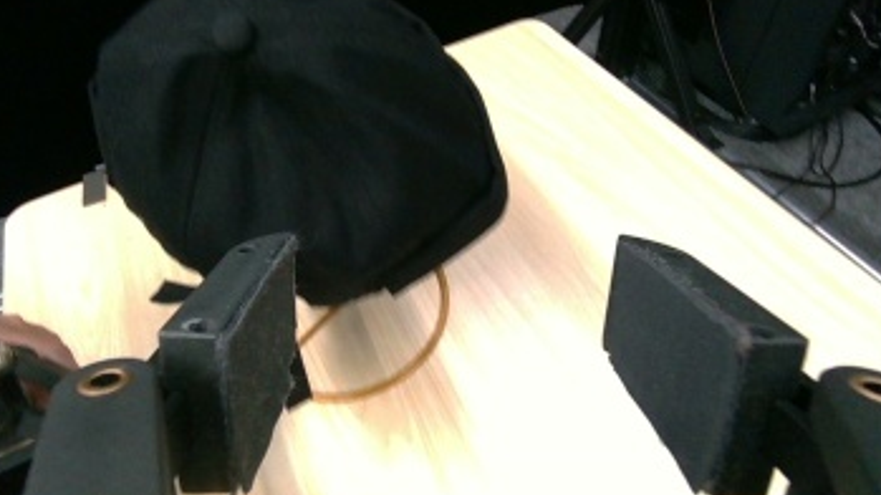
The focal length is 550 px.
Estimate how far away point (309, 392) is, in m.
0.378
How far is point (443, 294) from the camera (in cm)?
41.6
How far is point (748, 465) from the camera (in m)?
0.071
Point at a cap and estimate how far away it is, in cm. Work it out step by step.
Pixel: (296, 140)
Edges: (162, 243), (424, 25)
Span in pixels = √((424 − 162)² + (243 − 25)²) = 341 px
True span ≈ 15.1 cm
Depth = focal length × true span / span in pixels = 550 × 15.1 / 341 = 24.4 cm
